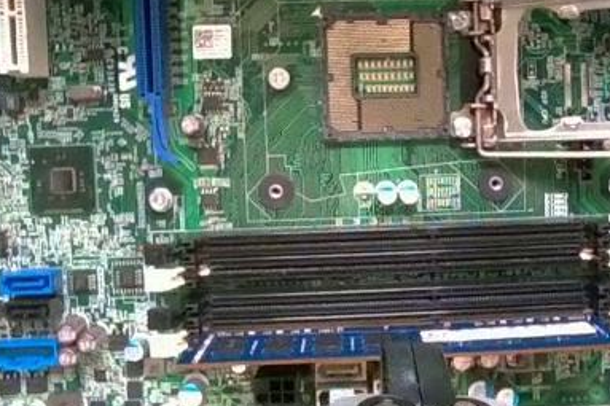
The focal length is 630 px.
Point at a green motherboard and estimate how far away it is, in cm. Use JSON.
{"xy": [289, 145], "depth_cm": 21.3}
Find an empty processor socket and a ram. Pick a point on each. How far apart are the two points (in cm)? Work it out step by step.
Empty processor socket: at (384, 77), depth ≈ 21.2 cm
Ram: at (336, 343), depth ≈ 19.4 cm
Gap in the image plane ≈ 8.6 cm
Depth gap = 21.2 - 19.4 = 1.8 cm
Straight-line distance = √(gap in the image plane² + depth gap²) = √(8.6² + 1.8²) = 8.8 cm
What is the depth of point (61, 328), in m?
0.209
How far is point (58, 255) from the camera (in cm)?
21.2
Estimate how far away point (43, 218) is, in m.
0.211
